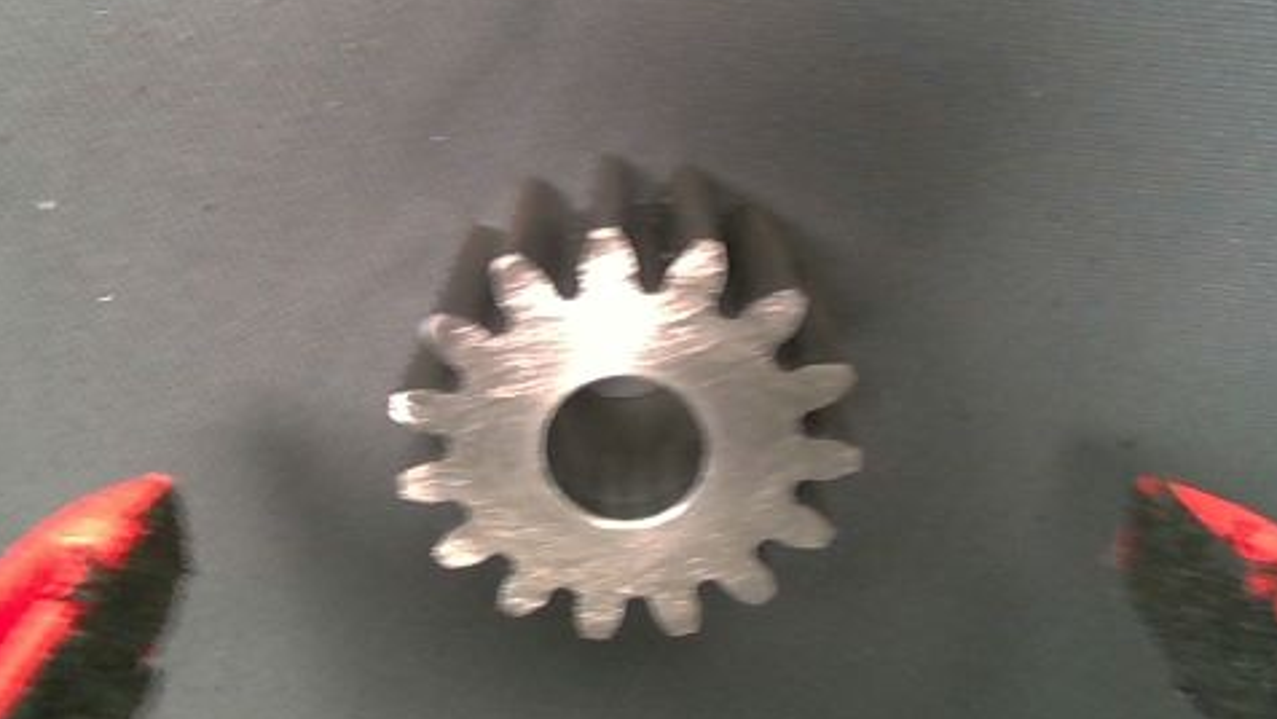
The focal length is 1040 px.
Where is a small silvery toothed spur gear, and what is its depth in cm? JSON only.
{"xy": [621, 425], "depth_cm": 11.1}
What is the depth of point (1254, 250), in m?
0.108
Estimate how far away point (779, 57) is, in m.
0.103
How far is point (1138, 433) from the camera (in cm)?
11.6
